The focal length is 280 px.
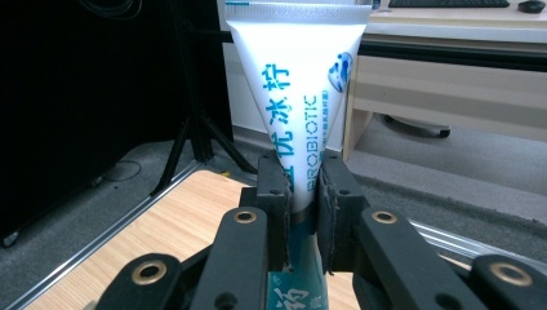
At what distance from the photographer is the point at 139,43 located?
1.367m

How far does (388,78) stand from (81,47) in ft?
4.287

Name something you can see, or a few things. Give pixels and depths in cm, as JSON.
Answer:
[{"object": "white tube", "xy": [297, 83], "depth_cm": 7.9}]

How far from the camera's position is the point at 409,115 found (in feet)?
4.090

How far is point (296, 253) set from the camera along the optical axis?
9.5 centimetres

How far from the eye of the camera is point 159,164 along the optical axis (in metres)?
1.651

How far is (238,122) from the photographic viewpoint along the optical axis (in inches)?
70.77

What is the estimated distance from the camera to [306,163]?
88 mm

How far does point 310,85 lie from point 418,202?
137.2 cm

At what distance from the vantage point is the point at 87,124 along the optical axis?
1.298m

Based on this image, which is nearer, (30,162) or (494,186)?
(30,162)

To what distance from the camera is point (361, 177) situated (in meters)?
1.413

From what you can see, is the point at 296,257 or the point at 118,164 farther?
the point at 118,164

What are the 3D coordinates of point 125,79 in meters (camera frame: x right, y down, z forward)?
(-0.725, -0.370, 1.373)

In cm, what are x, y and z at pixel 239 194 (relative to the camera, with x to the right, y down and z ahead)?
(-6.1, 7.2, 50.7)

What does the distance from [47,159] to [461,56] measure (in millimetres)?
1587

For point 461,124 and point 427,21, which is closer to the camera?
point 427,21

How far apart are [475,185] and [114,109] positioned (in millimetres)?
1784
